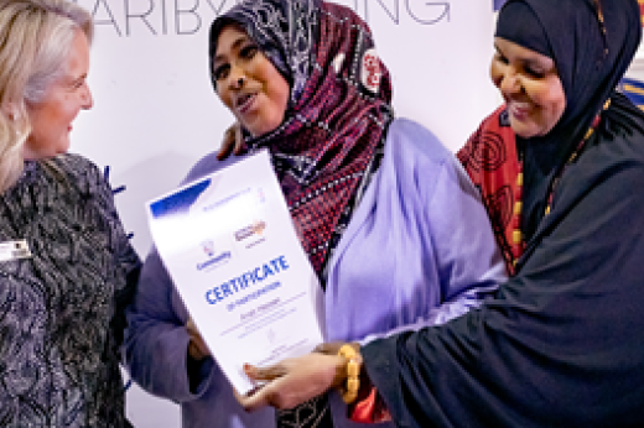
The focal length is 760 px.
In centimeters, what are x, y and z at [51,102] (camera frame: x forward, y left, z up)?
(151, 55, 23)

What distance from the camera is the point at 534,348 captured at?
147 centimetres

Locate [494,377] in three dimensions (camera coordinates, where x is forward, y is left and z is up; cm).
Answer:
(148, -33, -31)

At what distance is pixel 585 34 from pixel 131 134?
104cm

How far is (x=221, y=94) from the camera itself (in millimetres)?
1647

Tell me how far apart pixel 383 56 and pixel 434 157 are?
396 millimetres

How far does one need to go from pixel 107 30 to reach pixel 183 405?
0.90 m

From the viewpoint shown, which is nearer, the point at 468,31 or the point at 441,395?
the point at 441,395

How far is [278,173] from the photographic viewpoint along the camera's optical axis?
1637 millimetres

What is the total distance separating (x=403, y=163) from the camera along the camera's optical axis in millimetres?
1580

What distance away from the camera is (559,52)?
144 cm

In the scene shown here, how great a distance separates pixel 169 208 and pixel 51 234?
0.80ft

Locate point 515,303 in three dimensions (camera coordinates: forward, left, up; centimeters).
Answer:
(147, -37, -17)

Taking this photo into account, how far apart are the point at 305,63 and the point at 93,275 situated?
62cm

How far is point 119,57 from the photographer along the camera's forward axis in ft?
5.91

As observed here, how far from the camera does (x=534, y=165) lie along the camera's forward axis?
5.15 ft

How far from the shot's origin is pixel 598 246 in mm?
1423

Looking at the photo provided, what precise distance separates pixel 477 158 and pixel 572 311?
435 millimetres

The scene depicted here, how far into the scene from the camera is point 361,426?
1.58 metres

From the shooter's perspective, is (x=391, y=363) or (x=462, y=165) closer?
(x=391, y=363)

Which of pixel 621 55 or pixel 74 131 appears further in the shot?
pixel 74 131
